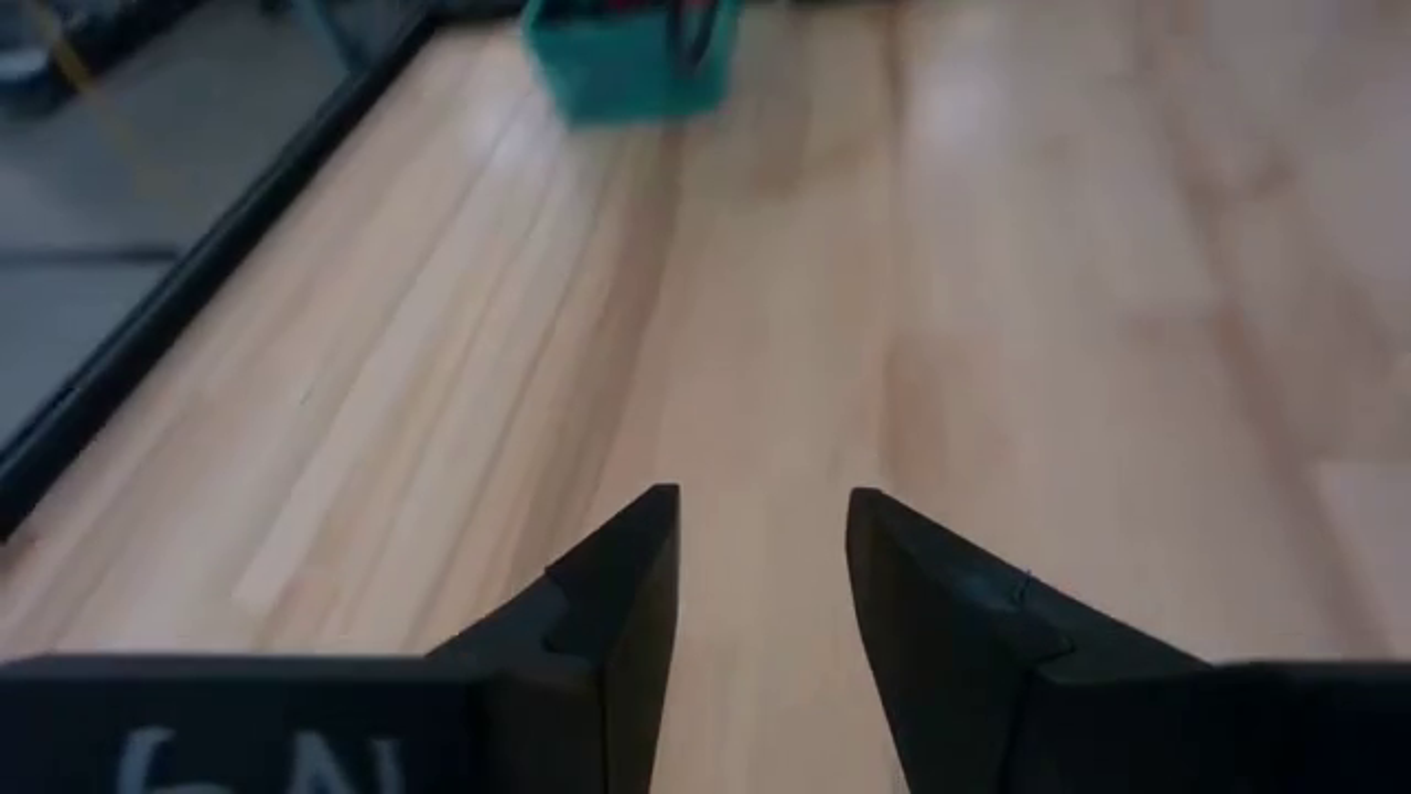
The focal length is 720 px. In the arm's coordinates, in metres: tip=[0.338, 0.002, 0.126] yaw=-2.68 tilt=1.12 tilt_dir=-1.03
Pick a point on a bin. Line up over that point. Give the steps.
Bin: pixel (629, 56)
Going straight down, the gripper lands at: (821, 789)
Offset right in the image ≈ -0.072 m
Offset up in the image ≈ 0.394 m
Image right, in the arm's axes = (cos(yaw), sin(yaw)) = (cos(-2.68), sin(-2.68)) = (-0.895, -0.445)
Image up, in the arm's axes = (-sin(yaw), cos(yaw)) = (0.445, -0.895)
Move = offset right * image right + offset up * image up = -0.072 * (-0.895, -0.445) + 0.394 * (0.445, -0.895) = (0.240, -0.321) m
Goal = tip + move = (0.338, 0.002) + (0.240, -0.321) = (0.578, -0.319) m
Length of the move = sqrt(0.240^2 + (-0.321)^2) = 0.401 m
Already lined up (within 0.02 m)? 0.401 >= 0.02, so no
